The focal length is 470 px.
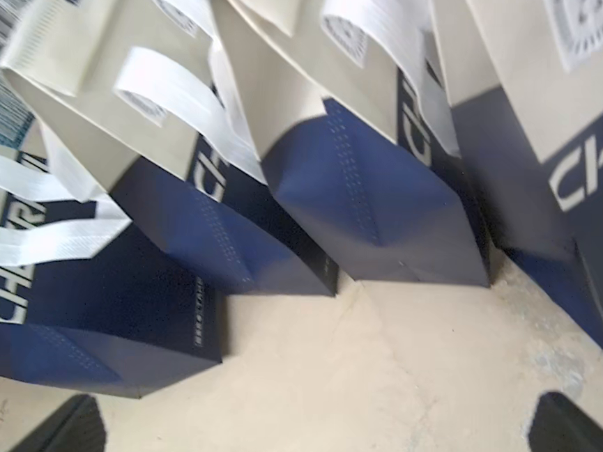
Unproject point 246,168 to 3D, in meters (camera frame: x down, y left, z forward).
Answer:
(-0.031, 0.030, 0.259)

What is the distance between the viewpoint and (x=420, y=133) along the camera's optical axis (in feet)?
0.588

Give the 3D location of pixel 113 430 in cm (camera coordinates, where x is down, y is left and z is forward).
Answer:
(16.8, 16.8, 45.8)

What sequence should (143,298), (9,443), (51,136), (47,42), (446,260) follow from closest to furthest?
(47,42)
(51,136)
(446,260)
(143,298)
(9,443)

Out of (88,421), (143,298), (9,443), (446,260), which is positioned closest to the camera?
(88,421)

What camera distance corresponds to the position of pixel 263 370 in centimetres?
40.1

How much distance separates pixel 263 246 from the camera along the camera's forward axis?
1.025 feet

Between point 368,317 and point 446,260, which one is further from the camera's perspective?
point 368,317

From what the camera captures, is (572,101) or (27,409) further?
(27,409)

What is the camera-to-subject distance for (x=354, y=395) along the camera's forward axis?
1.164 ft

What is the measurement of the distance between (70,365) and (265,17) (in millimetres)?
318

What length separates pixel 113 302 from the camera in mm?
339

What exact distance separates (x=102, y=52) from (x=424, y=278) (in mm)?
242

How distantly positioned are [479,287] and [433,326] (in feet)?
0.136

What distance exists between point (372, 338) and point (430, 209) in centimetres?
16.4

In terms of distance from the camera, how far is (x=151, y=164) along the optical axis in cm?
24.9

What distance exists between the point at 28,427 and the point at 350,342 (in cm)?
36.1

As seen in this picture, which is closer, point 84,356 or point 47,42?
point 47,42

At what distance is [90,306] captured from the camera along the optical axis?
1.077ft

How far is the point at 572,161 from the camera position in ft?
0.501

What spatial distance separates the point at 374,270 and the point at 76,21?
0.228 meters

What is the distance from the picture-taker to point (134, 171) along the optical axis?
0.836 feet

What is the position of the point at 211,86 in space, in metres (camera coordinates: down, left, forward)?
(-0.070, 0.047, 0.244)
